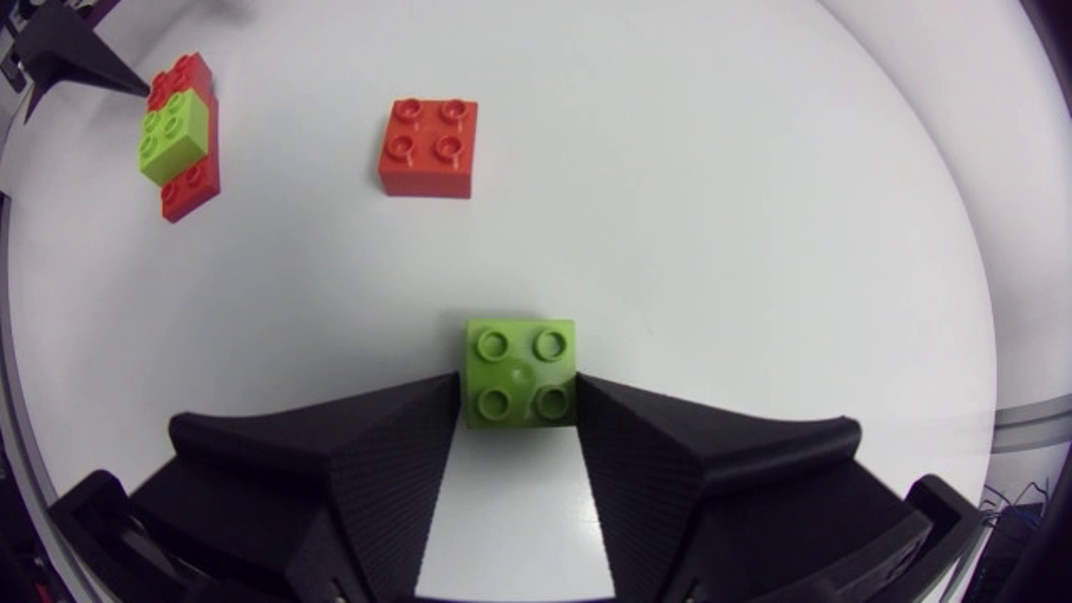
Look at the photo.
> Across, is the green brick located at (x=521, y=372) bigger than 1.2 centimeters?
Yes
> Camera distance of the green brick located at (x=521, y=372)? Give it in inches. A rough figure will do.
Its depth is about 4 inches.
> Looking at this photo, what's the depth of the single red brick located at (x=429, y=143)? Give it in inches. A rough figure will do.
Maybe 5 inches.
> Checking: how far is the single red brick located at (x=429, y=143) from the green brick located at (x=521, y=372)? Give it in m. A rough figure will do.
About 0.08 meters, straight-line.
